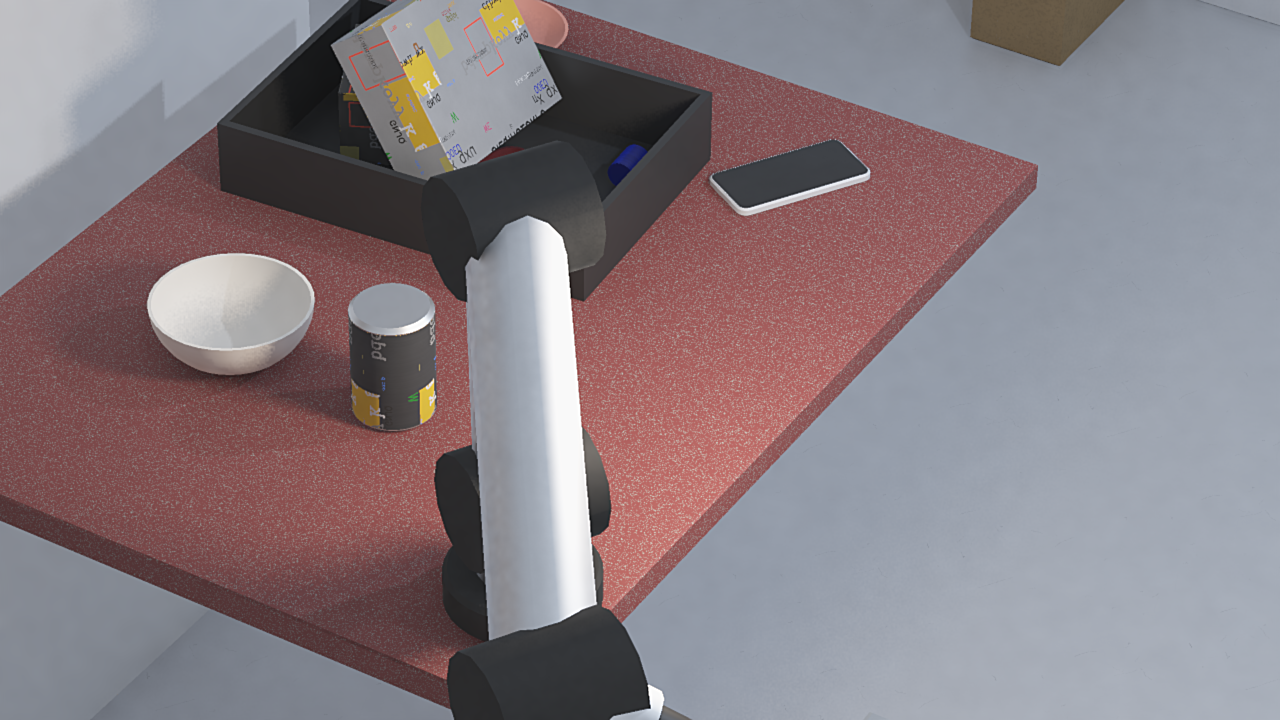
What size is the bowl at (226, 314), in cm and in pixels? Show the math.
Real span: about 14.3 cm
Edges: (149, 314), (312, 314)
Apparent span = 312 - 149 = 163 px
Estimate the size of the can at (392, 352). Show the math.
Real span: about 12.7 cm
Edges: (390, 283), (395, 431)
Apparent span = sqrt((395 - 390)^2 + (431 - 283)^2) = 148 px
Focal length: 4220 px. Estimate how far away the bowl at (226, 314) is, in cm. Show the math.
Distance from the camera = focal length * real span / apparent span = 4220 * 14.3 / 163 = 370.2 cm
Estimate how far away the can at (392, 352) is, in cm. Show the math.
Distance from the camera = focal length * real span / apparent span = 4220 * 12.7 / 148 = 362.1 cm
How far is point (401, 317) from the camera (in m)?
3.574
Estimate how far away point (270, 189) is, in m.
3.889
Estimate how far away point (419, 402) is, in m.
3.613
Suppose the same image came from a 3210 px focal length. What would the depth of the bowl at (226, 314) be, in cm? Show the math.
Distance from the camera = focal length * real span / apparent span = 3210 * 14.3 / 163 = 281.6 cm
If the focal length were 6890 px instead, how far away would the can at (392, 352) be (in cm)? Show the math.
Distance from the camera = focal length * real span / apparent span = 6890 * 12.7 / 148 = 591.2 cm
